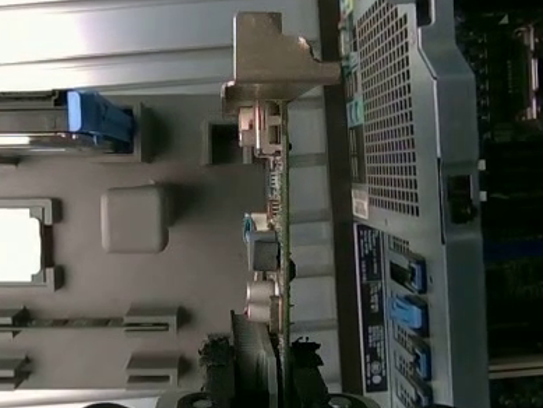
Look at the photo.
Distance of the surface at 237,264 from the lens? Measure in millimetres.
389mm
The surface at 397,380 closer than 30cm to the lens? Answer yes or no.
no
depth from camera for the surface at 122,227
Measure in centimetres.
24.1cm
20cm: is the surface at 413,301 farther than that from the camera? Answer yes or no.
yes
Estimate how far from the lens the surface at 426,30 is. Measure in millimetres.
239mm
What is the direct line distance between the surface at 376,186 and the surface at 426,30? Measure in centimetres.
10.5cm
